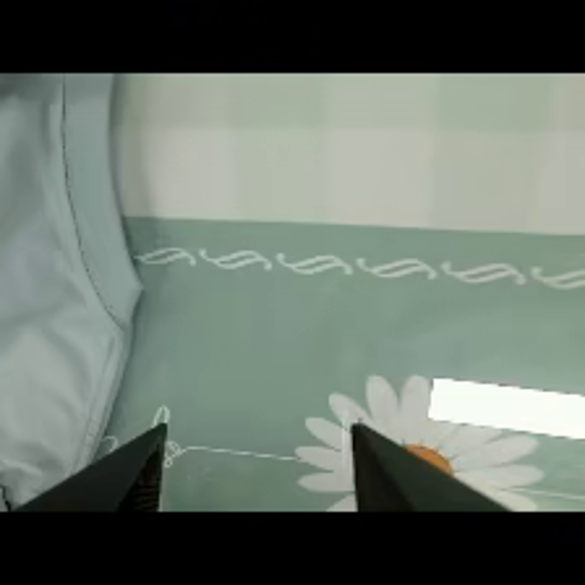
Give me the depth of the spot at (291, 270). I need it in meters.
0.27 metres
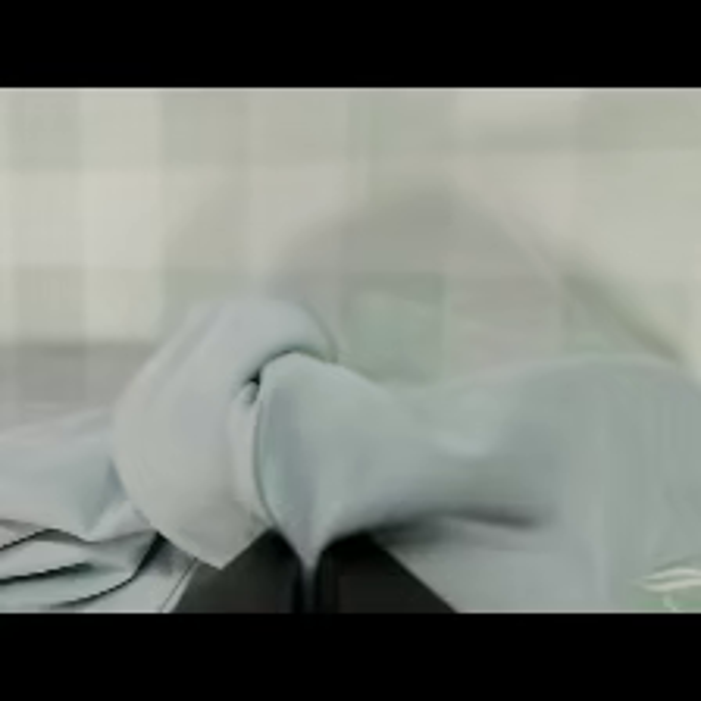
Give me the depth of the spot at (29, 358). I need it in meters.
0.32 metres
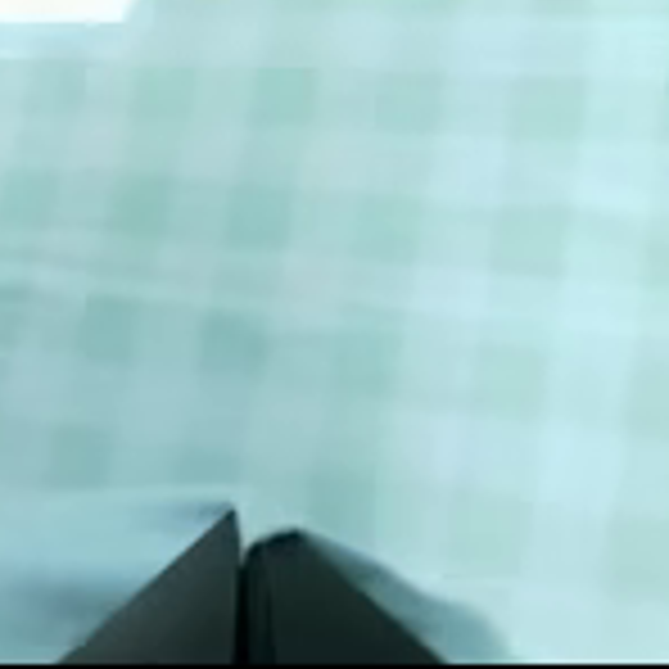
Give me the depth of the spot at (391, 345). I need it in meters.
0.58 metres
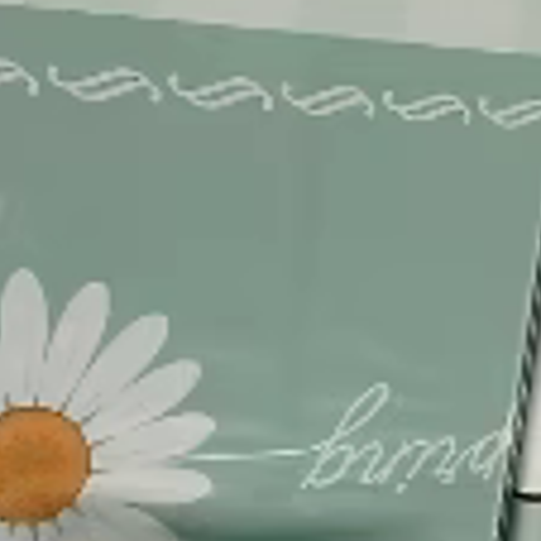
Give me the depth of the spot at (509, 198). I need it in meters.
0.38 metres
